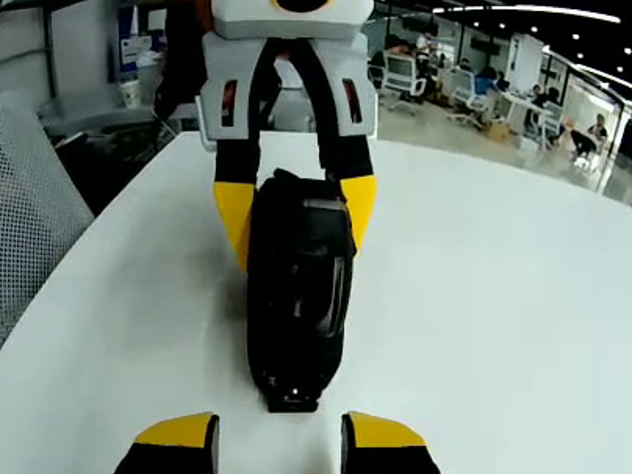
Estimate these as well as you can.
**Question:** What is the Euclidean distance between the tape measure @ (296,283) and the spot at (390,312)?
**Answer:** About 10.0 cm

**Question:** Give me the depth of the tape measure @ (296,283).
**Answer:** About 12.8 cm

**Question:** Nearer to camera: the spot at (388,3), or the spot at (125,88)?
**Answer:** The spot at (125,88)

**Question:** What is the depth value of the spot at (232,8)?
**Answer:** About 12.2 cm

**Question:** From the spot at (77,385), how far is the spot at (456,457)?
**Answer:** About 19.8 cm

